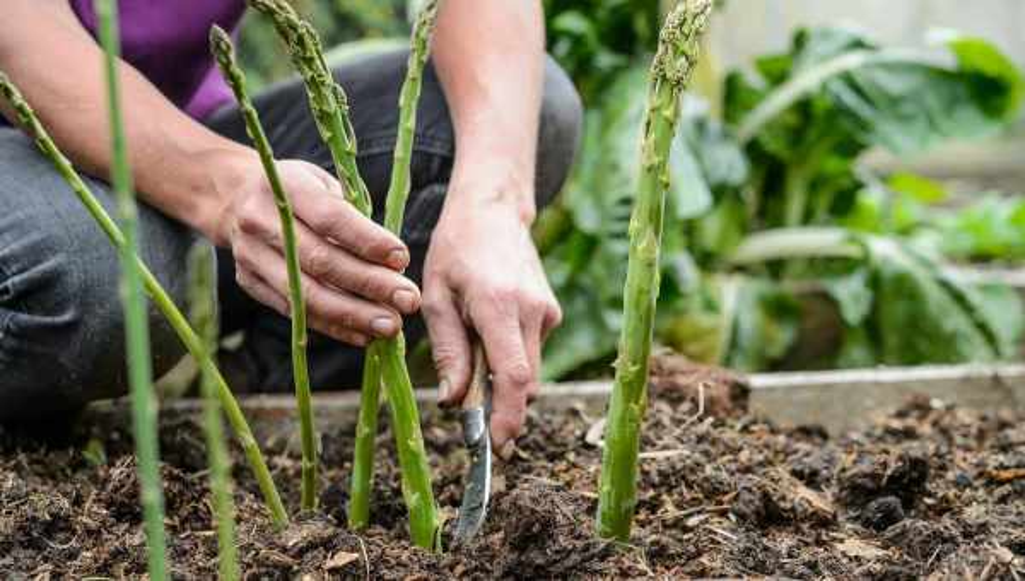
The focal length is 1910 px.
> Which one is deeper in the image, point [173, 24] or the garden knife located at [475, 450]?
point [173, 24]
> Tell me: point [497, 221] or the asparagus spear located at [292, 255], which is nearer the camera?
the asparagus spear located at [292, 255]
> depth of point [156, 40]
1.45 m
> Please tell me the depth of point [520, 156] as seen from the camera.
1.34 m
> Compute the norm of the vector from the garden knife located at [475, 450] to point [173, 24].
0.47 m
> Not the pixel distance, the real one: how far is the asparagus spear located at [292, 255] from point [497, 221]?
0.26 m
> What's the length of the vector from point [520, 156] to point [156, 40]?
0.31 m
